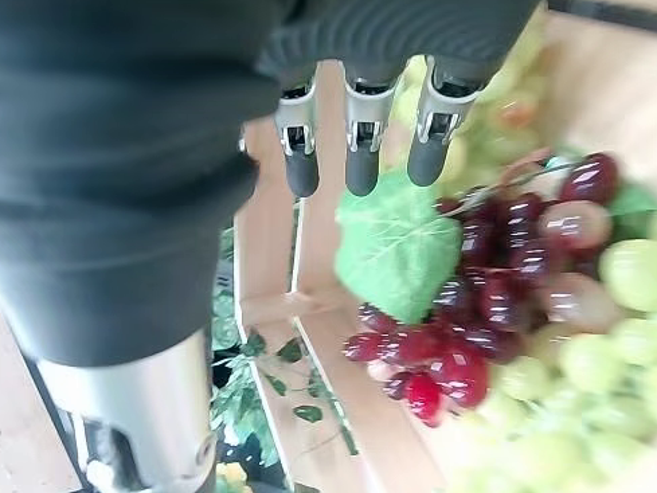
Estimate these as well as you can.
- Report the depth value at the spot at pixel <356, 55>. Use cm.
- That's 8.2 centimetres.
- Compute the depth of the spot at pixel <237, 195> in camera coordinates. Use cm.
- Maybe 6.5 centimetres.
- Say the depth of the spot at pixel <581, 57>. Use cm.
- Roughly 23.8 centimetres.
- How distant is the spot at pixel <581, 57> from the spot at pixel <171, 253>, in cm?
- Roughly 25.3 centimetres.
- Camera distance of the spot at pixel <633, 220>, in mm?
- It's about 203 millimetres away.
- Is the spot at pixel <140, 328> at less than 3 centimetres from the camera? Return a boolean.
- False
